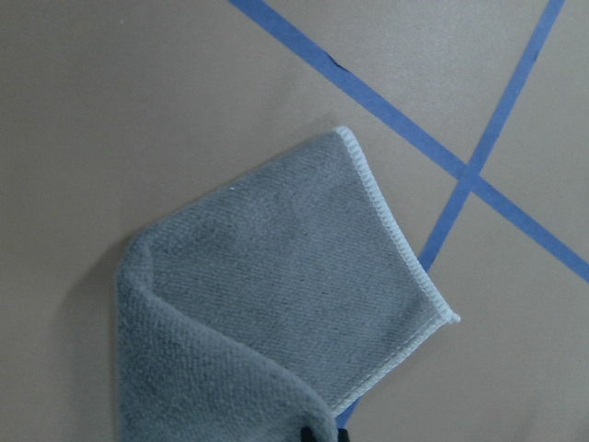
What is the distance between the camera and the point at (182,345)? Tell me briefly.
6.5 in, roughly.

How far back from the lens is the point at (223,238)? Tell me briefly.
About 7.6 in.

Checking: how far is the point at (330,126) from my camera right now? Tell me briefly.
I'd say 8.3 in.

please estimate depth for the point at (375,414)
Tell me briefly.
Close to 8.8 in.

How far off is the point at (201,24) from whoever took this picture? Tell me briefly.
Its depth is about 7.4 in.

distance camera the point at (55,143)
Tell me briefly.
The depth is 6.8 in.

